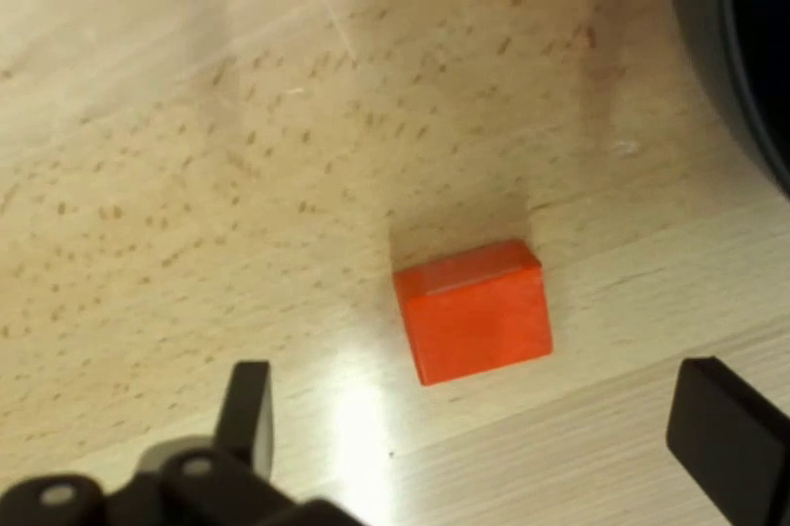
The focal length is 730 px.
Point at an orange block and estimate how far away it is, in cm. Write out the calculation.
Location: (472, 296)
Edge pixels: (406, 329), (544, 293)
Size in pixels = √((544 - 406)² + (329 - 293)²) = 143 px
Real size ≈ 3.6 cm
Depth = focal length · real size / size in pixels = 730 · 3.6 / 143 = 18.4 cm
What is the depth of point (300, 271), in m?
0.20
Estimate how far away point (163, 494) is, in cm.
11.0
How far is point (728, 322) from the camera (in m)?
0.22
